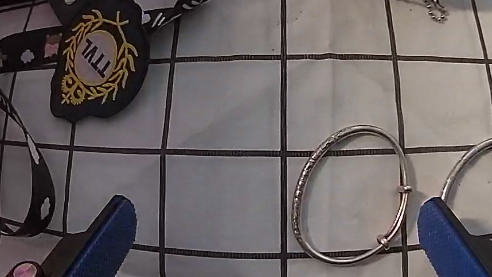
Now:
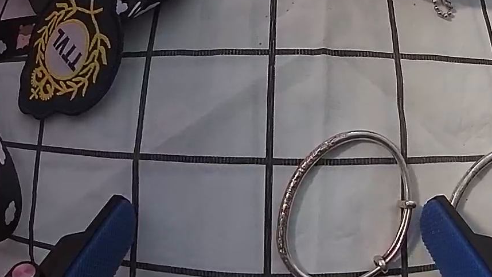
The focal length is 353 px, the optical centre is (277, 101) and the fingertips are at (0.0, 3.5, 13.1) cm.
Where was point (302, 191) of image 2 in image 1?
[313, 178]
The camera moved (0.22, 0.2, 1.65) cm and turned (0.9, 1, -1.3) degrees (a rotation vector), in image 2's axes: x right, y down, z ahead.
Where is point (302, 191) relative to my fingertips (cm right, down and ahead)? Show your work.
Match in image 1: (313, 178)
Lens distortion: small
Corrected for the turn = (313, 178) rotated by (-0.9, -1, 1.3) degrees = (305, 184)
Parallax in y = 184 - 191 = -7 px, too small to triangulate
Depth by eye ≈ 11.3 cm
Right of the camera = (x - centre x) × depth / focal length = (302 - 277) × 11.3 / 353 = 0.8 cm
Down from the camera = (y - centre y) × depth / focal length = (191 - 101) × 11.3 / 353 = 2.9 cm
Offset = (right, down, depth) - fingertips = (0.8, 2.9, 11.3) - (0.0, 3.5, 13.1) = (0.8, -0.6, -1.8) cm
Would the fingertips close on that exact spot? yes
